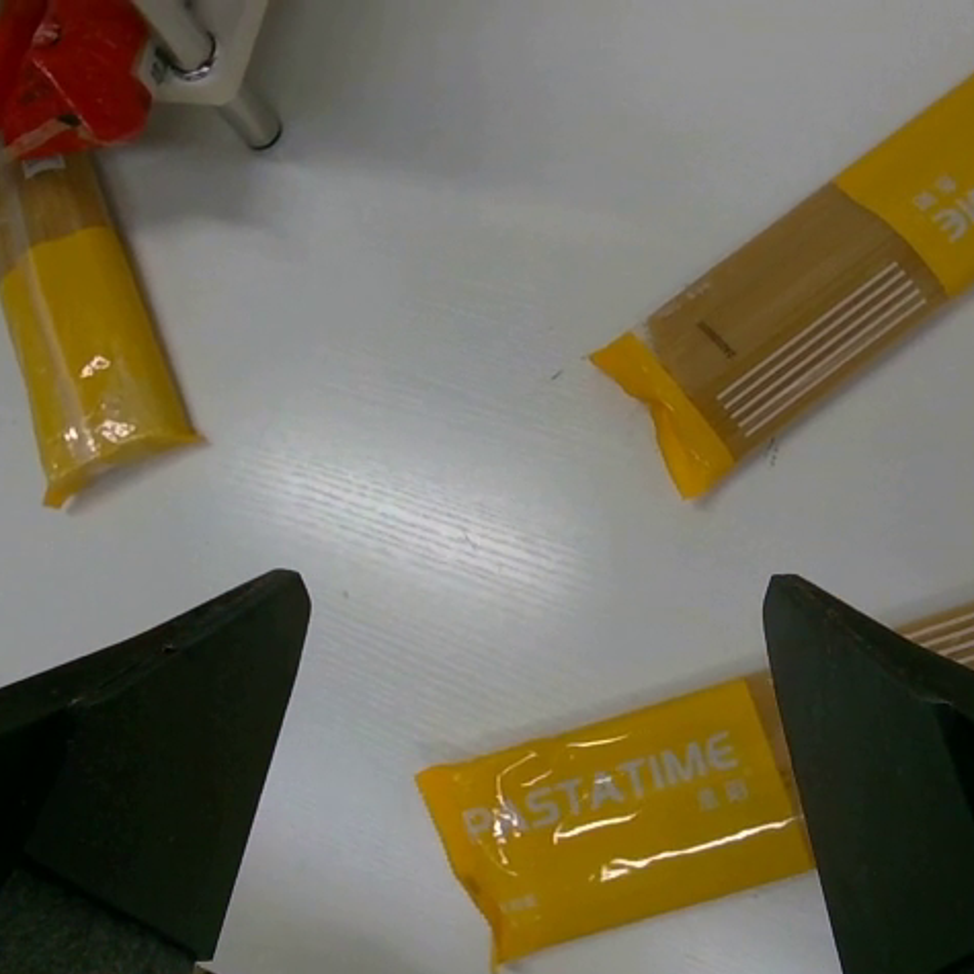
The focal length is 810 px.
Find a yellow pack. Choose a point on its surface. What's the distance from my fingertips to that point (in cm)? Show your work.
Where the fingertips would meet: pixel (531, 590), depth ≈ 14.9 cm
Yellow pack: pixel (839, 281), depth ≈ 39.0 cm
Forward = object depth - fingertip depth = 39.0 - 14.9 = 24.1 cm
Right of the fingertips ≈ 14.0 cm
Down from the fingertips ≈ -11.9 cm
Straight-line distance = sqrt(forward^2 + right^2 + down^2) = sqrt(24.1^2 + 14.0^2 + (-11.9)^2) = 30.3 cm
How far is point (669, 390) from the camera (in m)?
0.390
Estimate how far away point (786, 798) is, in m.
0.346
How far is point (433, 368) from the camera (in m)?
0.439
